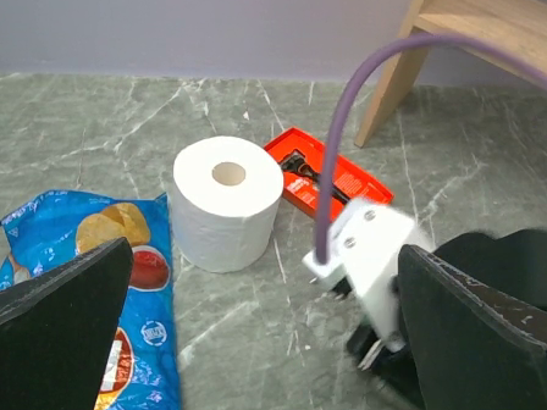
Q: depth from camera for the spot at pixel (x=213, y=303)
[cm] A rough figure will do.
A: 50 cm.
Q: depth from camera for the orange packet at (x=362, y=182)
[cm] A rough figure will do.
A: 63 cm.
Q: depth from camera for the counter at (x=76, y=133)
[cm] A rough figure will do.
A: 62 cm.
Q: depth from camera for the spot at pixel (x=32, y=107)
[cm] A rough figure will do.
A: 64 cm.
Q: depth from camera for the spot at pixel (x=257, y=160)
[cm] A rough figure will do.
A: 50 cm.
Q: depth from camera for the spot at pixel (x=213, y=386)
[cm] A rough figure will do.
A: 45 cm.
